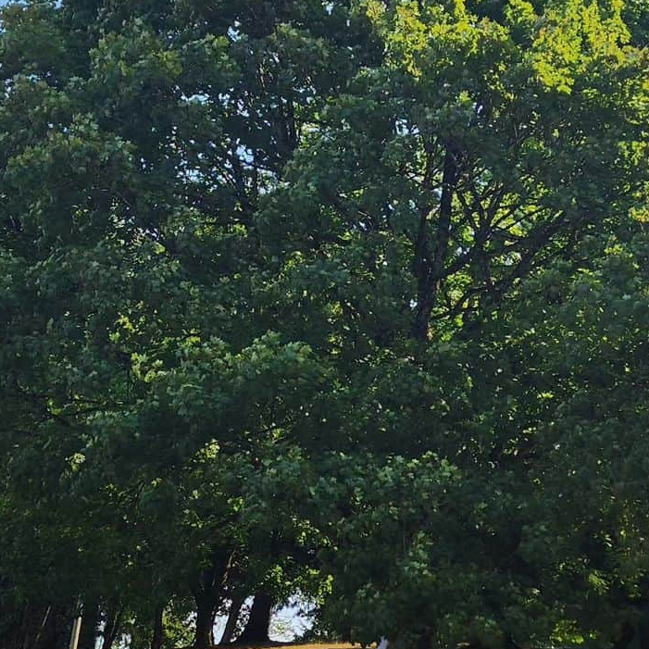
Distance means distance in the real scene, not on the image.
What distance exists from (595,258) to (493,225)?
114 inches

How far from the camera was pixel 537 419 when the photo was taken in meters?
15.2

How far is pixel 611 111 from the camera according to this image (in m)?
14.9

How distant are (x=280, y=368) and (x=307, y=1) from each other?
7470 millimetres

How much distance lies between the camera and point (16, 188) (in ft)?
56.8

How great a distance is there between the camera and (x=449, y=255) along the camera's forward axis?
17802mm

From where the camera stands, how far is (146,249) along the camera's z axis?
52.5 ft

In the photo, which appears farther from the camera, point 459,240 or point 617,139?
point 459,240

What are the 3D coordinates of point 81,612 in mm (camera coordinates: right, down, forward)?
(-8255, 9835, 33838)

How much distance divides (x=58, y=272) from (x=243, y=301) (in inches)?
116

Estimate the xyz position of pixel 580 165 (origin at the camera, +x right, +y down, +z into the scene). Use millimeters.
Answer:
(4034, -2517, 15000)

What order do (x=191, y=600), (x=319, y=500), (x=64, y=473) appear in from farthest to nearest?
(x=191, y=600)
(x=64, y=473)
(x=319, y=500)

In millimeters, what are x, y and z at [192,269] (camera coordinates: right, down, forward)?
(-2235, -928, 16578)

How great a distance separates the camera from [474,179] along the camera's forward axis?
54.2ft

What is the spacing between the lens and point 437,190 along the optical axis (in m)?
16.4

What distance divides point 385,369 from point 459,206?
4.56 metres

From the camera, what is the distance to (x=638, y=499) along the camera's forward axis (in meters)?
12.7

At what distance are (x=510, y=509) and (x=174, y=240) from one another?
713 centimetres

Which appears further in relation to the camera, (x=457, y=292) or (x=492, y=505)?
(x=457, y=292)

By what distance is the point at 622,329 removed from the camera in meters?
12.6

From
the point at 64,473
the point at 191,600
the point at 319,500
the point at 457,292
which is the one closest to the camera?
the point at 319,500

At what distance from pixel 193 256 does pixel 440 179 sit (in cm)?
445

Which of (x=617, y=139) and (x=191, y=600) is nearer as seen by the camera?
(x=617, y=139)
